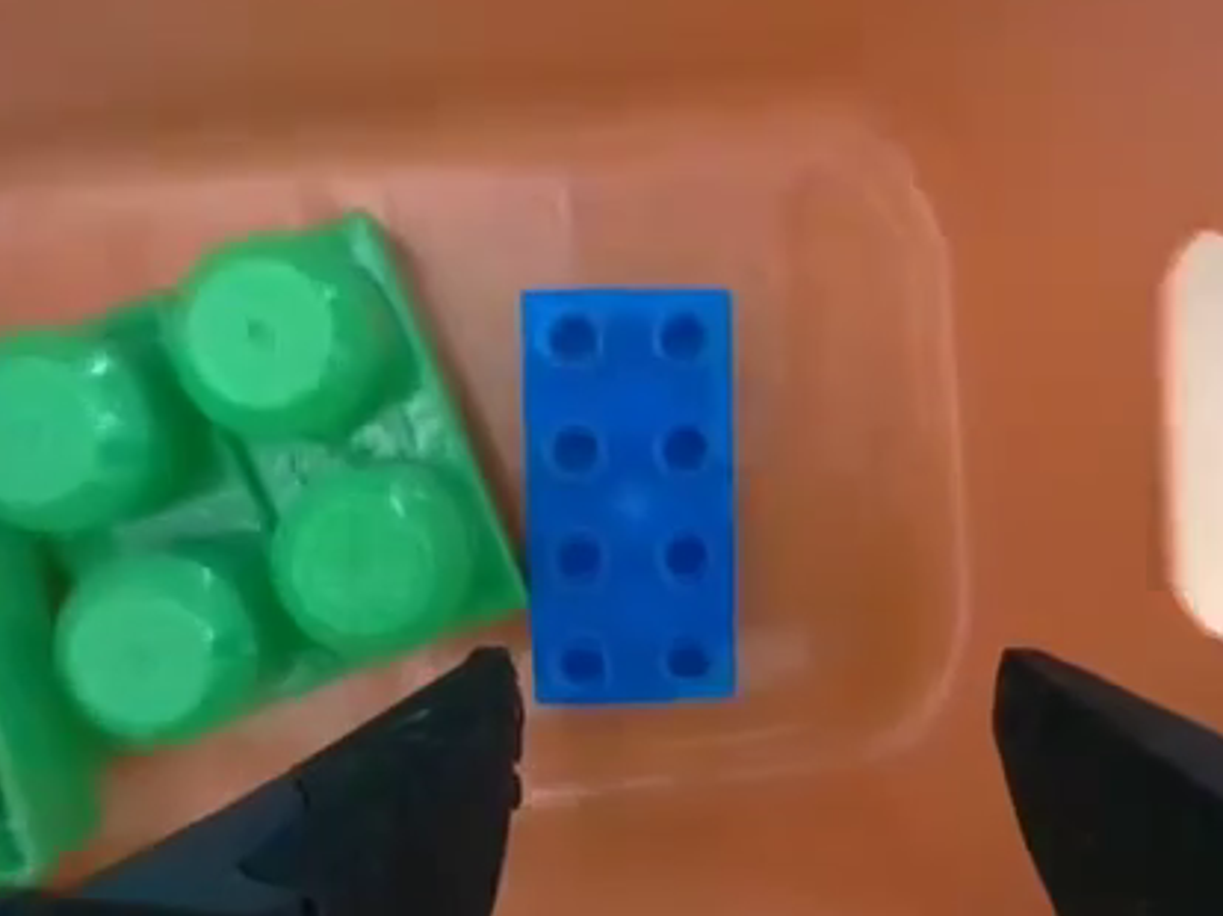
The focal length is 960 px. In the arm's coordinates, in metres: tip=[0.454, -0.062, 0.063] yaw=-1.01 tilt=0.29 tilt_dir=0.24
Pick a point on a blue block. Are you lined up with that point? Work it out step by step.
Blue block: pixel (627, 494)
Where the gripper would land: (742, 670)
Offset right in the picture ≈ -0.016 m
Offset up in the picture ≈ 0.024 m
Picture right, in the arm's axes = (cos(yaw), sin(yaw)) = (cos(-1.01), sin(-1.01)) = (0.532, -0.847)
Picture up, in the arm's axes = (-sin(yaw), cos(yaw)) = (0.847, 0.532)
Move = offset right × picture right + offset up × picture up = -0.016 × (0.532, -0.847) + 0.024 × (0.847, 0.532) = (0.012, 0.026) m
Goal = tip + move = (0.454, -0.062) + (0.012, 0.026) = (0.466, -0.036) m
Distance to move = √(0.012² + 0.026²) = 0.029 m
Lined up (within 0.02 m)? 0.029 ≥ 0.02, so no
